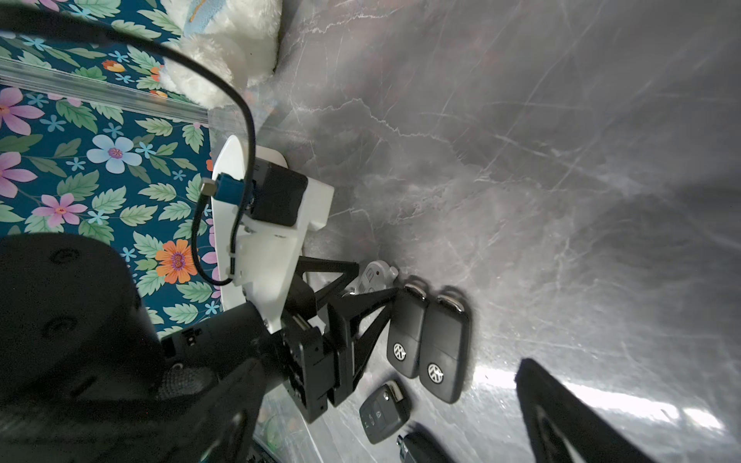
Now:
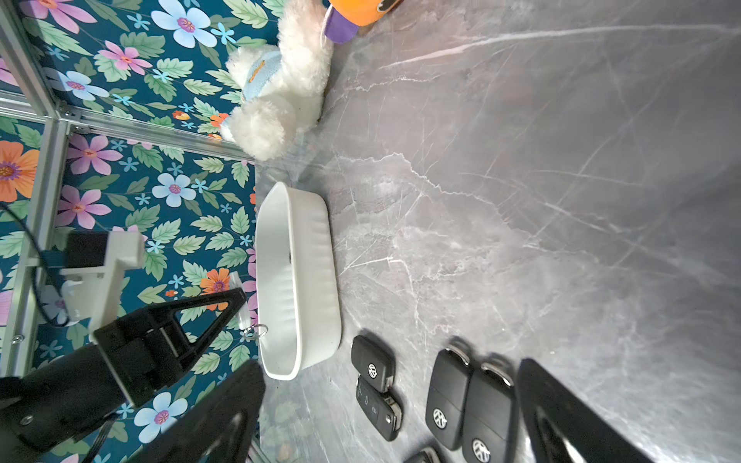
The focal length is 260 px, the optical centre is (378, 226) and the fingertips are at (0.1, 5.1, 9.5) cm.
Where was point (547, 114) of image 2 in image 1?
[499, 43]
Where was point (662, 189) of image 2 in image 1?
[597, 110]
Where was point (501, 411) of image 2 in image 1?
[452, 334]
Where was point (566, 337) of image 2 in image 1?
[511, 261]
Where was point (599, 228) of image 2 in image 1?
[542, 154]
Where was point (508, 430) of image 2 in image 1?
[459, 350]
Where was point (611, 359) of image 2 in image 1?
[548, 274]
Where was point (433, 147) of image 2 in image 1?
[391, 88]
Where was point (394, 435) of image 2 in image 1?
[359, 376]
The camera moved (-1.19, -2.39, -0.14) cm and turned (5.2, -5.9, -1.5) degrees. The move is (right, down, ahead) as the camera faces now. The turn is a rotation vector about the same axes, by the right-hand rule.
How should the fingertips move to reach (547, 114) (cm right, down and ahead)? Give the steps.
Match in image 1: (499, 43)
Lens distortion: small, but non-square pixels can throw off triangulation
Depth ≈ 16.7 cm
Right of the camera ≈ 10.9 cm
Down from the camera ≈ -6.7 cm
Offset = (right, down, depth) - fingertips = (10.9, -6.7, 16.7) - (0.1, 5.1, 9.5) = (10.8, -11.8, 7.2) cm
Between the fingers? no
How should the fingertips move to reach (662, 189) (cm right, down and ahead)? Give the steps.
Match in image 1: (597, 110)
Lens distortion: small, but non-square pixels can throw off triangulation
Depth ≈ 12.7 cm
Right of the camera = (x - centre x) × depth / focal length = (662 - 378) × 12.7 / 260 = 13.9 cm
Down from the camera = (y - centre y) × depth / focal length = (189 - 226) × 12.7 / 260 = -1.8 cm
Offset = (right, down, depth) - fingertips = (13.9, -1.8, 12.7) - (0.1, 5.1, 9.5) = (13.8, -6.9, 3.2) cm
Between the fingers? no
